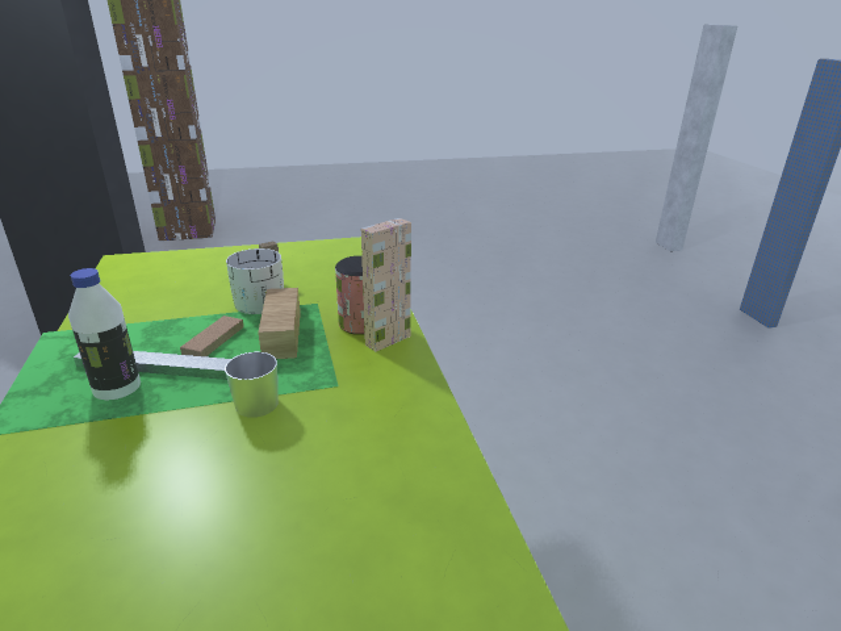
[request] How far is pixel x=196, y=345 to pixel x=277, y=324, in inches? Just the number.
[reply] 5
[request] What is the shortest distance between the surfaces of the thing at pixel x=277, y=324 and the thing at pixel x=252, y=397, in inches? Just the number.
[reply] 3
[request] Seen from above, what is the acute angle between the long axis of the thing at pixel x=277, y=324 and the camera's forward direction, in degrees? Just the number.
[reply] 9
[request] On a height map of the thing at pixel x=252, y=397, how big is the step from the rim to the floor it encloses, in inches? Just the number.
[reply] 2
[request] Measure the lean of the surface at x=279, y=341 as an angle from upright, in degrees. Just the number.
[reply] 0
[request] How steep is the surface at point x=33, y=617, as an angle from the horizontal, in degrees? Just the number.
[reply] 0
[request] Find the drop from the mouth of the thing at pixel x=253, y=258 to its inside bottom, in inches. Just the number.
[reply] 3
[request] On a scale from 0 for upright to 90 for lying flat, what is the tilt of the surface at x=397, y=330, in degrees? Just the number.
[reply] 0
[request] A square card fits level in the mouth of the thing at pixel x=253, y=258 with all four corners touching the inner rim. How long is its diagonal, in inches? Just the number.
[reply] 3
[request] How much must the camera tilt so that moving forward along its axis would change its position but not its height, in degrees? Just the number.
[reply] 28
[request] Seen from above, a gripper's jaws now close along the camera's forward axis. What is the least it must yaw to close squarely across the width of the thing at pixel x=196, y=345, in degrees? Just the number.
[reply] 71
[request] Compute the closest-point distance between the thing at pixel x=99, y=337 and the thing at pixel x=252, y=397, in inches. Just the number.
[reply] 6
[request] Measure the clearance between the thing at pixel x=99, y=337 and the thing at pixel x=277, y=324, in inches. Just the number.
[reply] 6
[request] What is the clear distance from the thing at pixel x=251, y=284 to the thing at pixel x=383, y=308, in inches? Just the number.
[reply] 8
